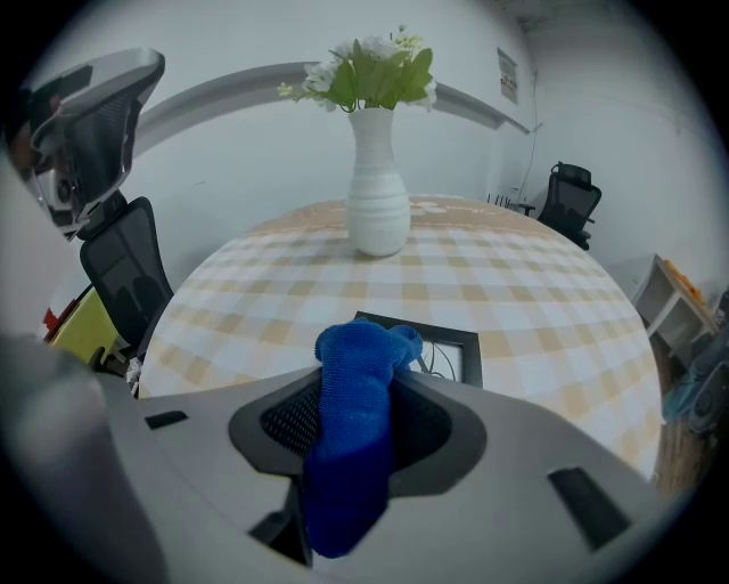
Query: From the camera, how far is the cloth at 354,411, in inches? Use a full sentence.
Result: The distance from the camera to the cloth at 354,411 is 2.8 inches.
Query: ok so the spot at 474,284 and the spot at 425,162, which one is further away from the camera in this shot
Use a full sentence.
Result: Comparing the spot at 474,284 with the spot at 425,162, the object at greater depth is the spot at 425,162.
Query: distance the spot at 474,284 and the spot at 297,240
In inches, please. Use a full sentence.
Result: Going straight from the spot at 474,284 to the spot at 297,240 covers 13.3 inches.
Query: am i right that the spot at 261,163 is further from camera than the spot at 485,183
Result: No
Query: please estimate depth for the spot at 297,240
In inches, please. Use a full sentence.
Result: Seen from the camera, the spot at 297,240 lies at a depth of 13.9 inches.
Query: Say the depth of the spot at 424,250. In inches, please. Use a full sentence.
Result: The picture puts the spot at 424,250 at a depth of 10.6 inches.
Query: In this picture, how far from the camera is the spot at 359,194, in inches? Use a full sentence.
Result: From the viewpoint of this photo, the spot at 359,194 is 8.3 inches away.
